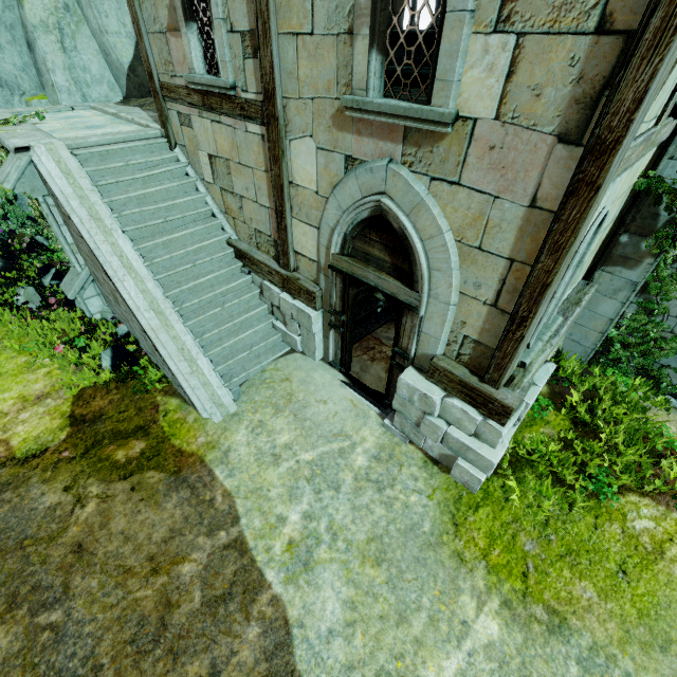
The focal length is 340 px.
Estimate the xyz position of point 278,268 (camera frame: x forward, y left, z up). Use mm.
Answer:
(6773, 1196, 1408)

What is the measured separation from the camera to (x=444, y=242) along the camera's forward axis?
4.05 meters

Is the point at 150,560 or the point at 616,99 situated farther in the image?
the point at 150,560

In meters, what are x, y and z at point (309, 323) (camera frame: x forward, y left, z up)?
(6.56, 0.56, 0.30)

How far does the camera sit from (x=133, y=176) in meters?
7.06

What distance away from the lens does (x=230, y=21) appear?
4.88 metres

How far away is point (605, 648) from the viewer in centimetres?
403

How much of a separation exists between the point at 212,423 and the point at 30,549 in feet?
9.33

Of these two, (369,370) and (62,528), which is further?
(369,370)

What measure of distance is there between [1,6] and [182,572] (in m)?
15.7

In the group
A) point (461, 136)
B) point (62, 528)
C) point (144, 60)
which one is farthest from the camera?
point (144, 60)

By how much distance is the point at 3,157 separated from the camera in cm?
764

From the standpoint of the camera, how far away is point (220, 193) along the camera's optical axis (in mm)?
7320

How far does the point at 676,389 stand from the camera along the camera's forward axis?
21.6 ft

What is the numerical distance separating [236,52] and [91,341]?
264 inches

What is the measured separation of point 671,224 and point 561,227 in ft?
12.8

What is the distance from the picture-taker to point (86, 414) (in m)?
6.40

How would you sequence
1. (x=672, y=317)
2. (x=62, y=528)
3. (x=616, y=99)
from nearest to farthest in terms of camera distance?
(x=616, y=99) → (x=62, y=528) → (x=672, y=317)

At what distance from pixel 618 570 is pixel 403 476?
2.99m

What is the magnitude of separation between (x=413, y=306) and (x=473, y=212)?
1.48 metres

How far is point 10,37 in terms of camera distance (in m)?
10.2

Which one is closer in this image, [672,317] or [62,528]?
[62,528]

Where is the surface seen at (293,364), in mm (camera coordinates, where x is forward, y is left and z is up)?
(7305, 970, -559)
